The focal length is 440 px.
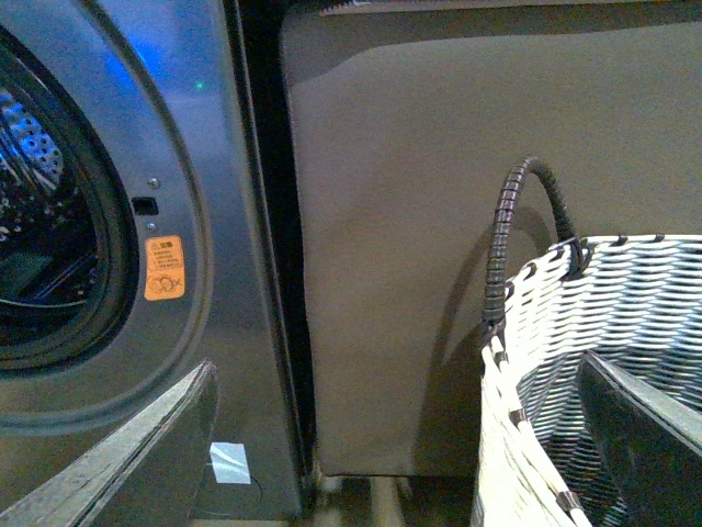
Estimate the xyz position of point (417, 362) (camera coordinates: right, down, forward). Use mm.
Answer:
(68, 97, 452)

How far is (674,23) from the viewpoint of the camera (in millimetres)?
288

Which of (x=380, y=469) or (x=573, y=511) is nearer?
(x=573, y=511)

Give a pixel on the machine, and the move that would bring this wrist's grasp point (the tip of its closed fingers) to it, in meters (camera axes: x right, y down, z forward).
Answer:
(166, 276), offset (-0.175, -0.016, 0.292)

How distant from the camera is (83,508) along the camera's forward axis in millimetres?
59

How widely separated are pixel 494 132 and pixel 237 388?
0.346 metres

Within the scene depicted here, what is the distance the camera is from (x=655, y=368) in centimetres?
44.5

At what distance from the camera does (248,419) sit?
1.573 ft

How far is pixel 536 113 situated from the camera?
319 mm

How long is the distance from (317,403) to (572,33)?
1.373 feet

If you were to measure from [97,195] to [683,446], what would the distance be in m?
0.404

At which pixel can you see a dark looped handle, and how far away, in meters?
(505, 219), 0.248 meters

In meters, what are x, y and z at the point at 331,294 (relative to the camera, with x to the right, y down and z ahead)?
(-0.019, 0.025, 0.415)

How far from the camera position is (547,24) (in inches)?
11.46

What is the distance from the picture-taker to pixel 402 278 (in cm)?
40.0

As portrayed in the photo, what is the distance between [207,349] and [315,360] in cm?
11.0

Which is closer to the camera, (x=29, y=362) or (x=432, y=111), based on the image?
(x=432, y=111)

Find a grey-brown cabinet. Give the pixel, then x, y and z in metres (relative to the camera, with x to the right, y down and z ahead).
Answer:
(439, 243), at (0.076, -0.022, 0.378)

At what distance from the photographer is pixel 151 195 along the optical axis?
0.354 m

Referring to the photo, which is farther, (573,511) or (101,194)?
(101,194)

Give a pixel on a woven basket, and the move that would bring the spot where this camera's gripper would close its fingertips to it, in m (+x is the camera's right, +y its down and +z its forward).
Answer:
[551, 318], offset (0.165, 0.021, 0.276)
